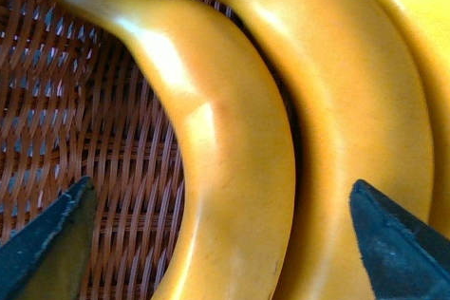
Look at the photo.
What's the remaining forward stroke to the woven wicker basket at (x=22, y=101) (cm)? 4.6
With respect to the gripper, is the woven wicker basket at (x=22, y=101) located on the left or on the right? left
